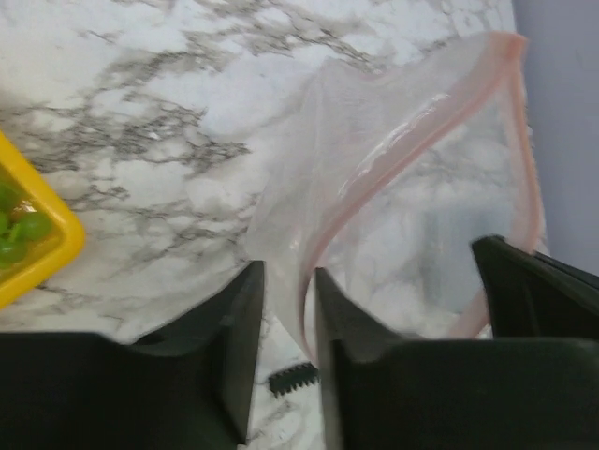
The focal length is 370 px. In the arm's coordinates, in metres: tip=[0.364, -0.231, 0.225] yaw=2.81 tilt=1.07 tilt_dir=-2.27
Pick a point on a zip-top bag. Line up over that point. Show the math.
Zip-top bag: at (412, 197)
Going straight down, the gripper lands at: (168, 269)
Gap right in the image ~ 0.307 m
Gap up in the image ~ 0.090 m
Image right, in the arm's axes = (cos(yaw), sin(yaw)) = (cos(2.81), sin(2.81)) = (-0.946, 0.326)
Image up, in the arm's axes = (-sin(yaw), cos(yaw)) = (-0.326, -0.946)
Move = gap right * image right + gap up * image up = 0.307 * (-0.946, 0.326) + 0.090 * (-0.326, -0.946) = (-0.320, 0.015) m
Target = tip + move = (0.364, -0.231) + (-0.320, 0.015) = (0.044, -0.216) m
Distance to move = sqrt((-0.320)**2 + 0.015**2) = 0.320 m
Lined up to begin with (within 0.02 m)? 0.320 >= 0.02, so no
